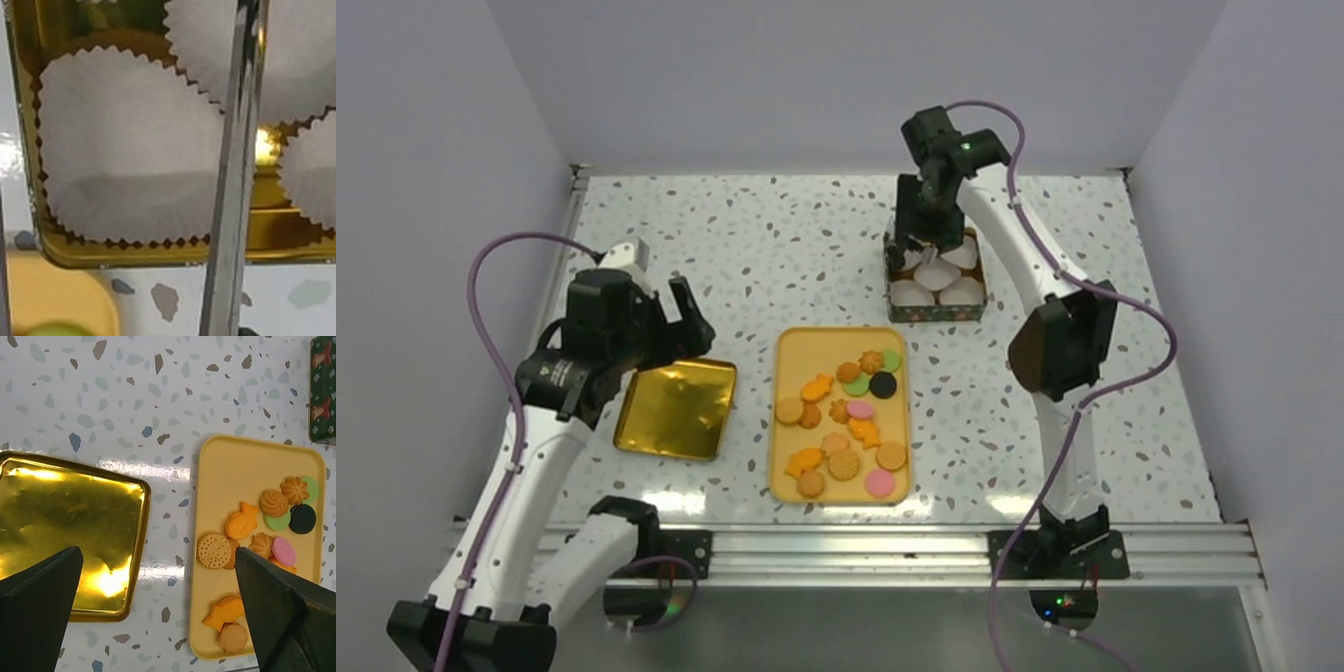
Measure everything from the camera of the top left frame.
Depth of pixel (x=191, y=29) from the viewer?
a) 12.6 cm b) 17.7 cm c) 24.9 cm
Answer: c
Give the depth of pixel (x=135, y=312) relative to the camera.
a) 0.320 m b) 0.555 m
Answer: a
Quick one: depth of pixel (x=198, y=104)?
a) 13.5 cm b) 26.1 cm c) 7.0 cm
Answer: b
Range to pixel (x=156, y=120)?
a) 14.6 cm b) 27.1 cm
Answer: b
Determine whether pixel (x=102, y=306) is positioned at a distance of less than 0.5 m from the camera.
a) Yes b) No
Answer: a
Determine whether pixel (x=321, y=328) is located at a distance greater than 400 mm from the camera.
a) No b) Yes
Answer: a
